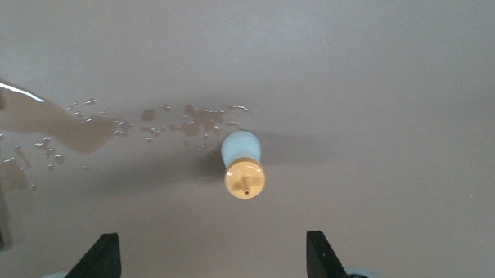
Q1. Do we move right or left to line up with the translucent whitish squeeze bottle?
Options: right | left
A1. right

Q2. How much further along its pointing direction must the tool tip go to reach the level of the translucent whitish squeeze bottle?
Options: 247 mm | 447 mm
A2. 247 mm

